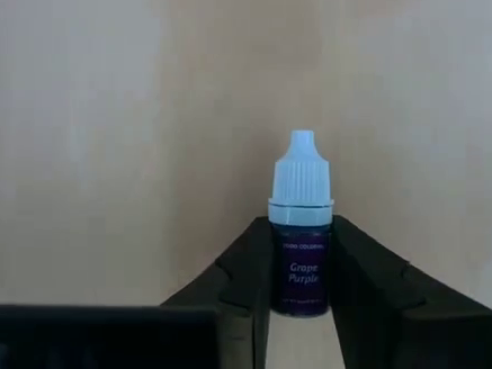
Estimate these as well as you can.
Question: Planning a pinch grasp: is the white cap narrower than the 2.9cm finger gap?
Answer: yes

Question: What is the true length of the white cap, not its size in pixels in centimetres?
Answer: about 2.3cm

